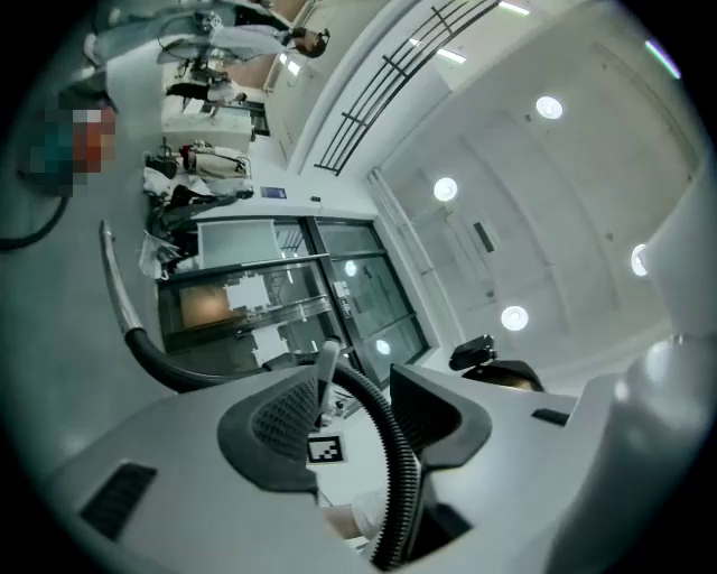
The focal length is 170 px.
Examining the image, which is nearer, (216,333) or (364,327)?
(216,333)

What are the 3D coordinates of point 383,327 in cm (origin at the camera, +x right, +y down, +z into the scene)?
(53.7, 90.3, 334.4)

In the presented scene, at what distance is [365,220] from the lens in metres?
4.237

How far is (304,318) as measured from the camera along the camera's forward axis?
251.1cm

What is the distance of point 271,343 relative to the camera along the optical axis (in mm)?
2122

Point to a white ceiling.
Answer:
(560,212)

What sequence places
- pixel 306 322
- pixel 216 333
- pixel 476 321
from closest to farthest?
pixel 216 333 < pixel 306 322 < pixel 476 321

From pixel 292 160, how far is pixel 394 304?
377.3 centimetres

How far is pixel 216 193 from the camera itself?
1825mm

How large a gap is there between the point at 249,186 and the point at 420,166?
13.979 feet

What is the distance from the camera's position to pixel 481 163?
115.01 inches

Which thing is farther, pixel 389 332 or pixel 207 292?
pixel 389 332

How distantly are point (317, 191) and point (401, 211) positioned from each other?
2071 mm

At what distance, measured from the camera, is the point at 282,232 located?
2942 mm

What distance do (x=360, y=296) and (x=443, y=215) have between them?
281.8 centimetres

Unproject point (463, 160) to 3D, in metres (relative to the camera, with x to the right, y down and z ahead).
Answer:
(2.571, -2.972, 3.188)

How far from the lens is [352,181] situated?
413.6cm

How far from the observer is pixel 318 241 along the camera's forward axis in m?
3.127
